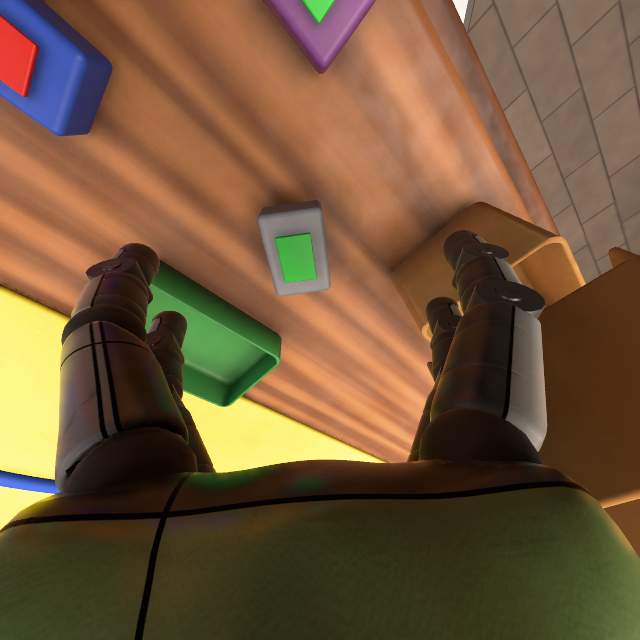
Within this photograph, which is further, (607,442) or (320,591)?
(607,442)

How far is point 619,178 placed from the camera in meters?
0.884

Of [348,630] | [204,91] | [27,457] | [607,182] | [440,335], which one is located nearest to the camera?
[348,630]

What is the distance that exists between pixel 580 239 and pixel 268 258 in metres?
1.348

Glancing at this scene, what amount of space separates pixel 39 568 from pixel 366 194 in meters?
0.217

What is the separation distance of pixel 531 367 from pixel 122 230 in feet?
0.843

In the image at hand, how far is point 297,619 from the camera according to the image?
2.2 centimetres

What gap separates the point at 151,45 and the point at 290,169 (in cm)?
9.4

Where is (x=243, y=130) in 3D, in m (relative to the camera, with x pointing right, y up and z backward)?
(-0.049, 0.122, -0.169)

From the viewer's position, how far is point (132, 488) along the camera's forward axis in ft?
0.116

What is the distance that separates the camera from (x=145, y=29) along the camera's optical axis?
5.51 inches

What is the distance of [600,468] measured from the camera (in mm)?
83

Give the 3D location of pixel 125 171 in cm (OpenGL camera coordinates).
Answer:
(-13.2, 10.1, -17.8)

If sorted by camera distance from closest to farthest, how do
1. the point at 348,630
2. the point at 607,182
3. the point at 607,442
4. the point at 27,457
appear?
the point at 348,630 < the point at 607,442 < the point at 27,457 < the point at 607,182

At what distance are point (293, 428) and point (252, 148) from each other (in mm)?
329

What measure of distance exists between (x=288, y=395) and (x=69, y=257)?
0.252 metres

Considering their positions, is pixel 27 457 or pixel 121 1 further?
pixel 27 457

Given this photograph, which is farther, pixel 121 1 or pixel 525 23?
pixel 525 23

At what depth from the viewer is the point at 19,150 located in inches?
6.62

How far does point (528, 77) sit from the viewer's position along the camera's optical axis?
0.712 metres

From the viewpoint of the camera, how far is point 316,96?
0.527 feet

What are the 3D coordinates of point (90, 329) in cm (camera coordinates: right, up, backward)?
(-5.7, -0.2, -6.5)

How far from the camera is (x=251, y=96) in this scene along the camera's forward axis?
0.521 feet
